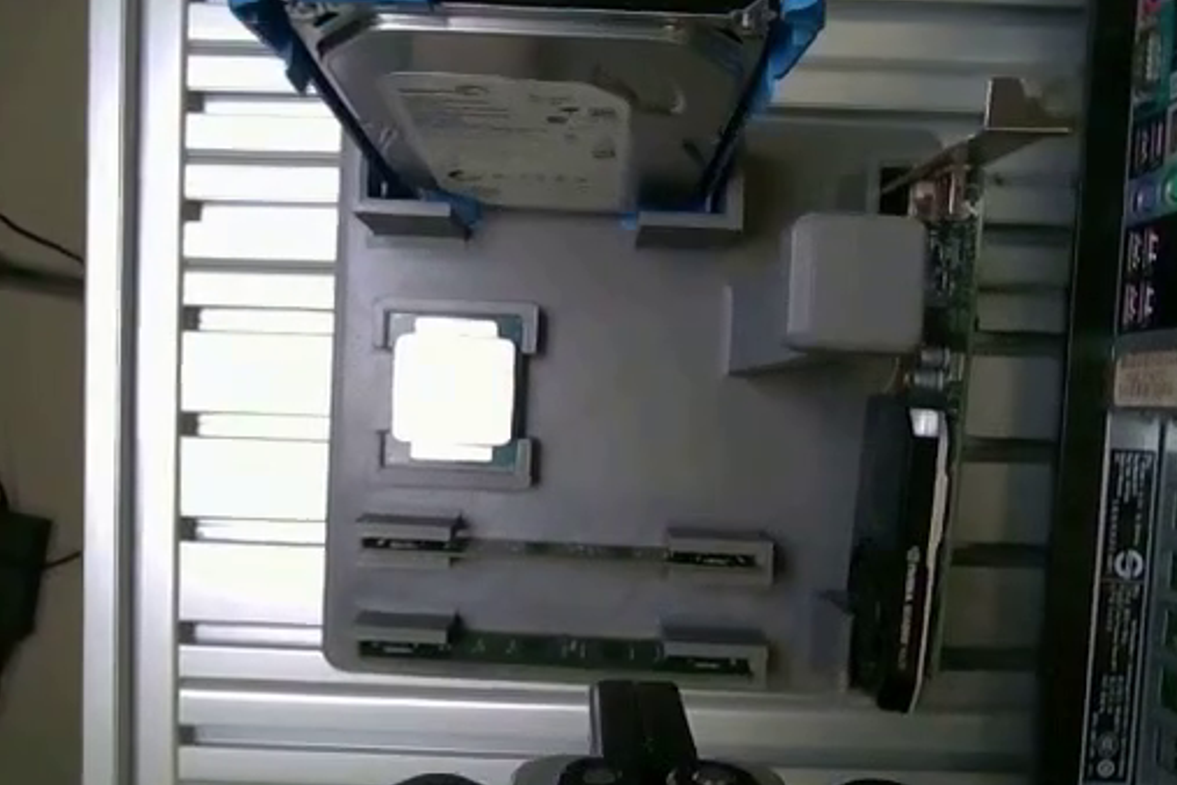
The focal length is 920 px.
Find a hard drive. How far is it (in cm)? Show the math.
Location: (532, 103)
Opposite edges: (268, 46), (782, 75)
Apparent size = √((782 − 268)² + (75 − 46)²) = 515 px
True size ≈ 11.2 cm
Distance = focal length × true size ÷ apparent size = 920 × 11.2 ÷ 515 = 20.0 cm
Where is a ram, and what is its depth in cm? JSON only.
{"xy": [562, 644], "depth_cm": 33.3}
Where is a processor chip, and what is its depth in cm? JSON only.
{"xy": [456, 391], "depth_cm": 31.7}
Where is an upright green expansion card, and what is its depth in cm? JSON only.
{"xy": [915, 512], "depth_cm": 25.8}
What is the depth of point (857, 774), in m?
0.34
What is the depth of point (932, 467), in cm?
25.6
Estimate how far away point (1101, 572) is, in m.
0.32
